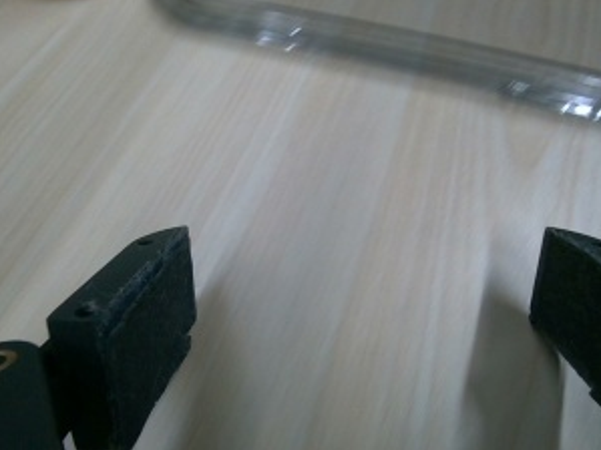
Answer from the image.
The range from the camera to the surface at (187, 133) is 5 inches.
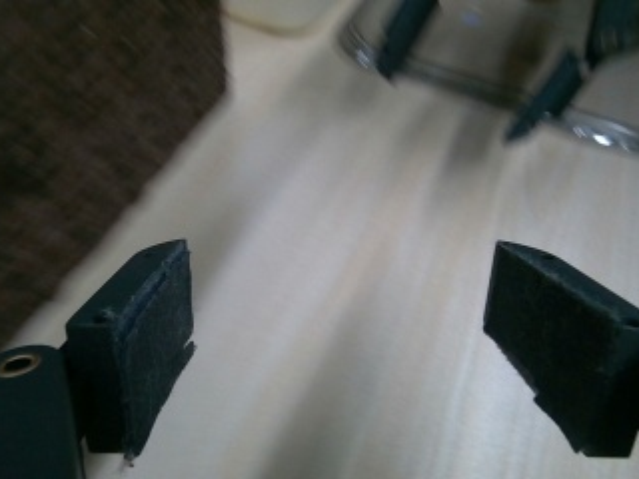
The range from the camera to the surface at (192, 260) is 6 inches.
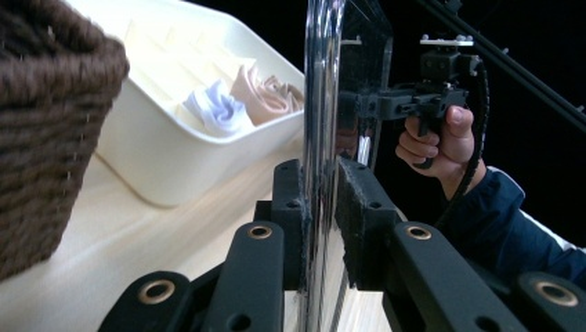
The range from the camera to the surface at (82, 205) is 7 inches.
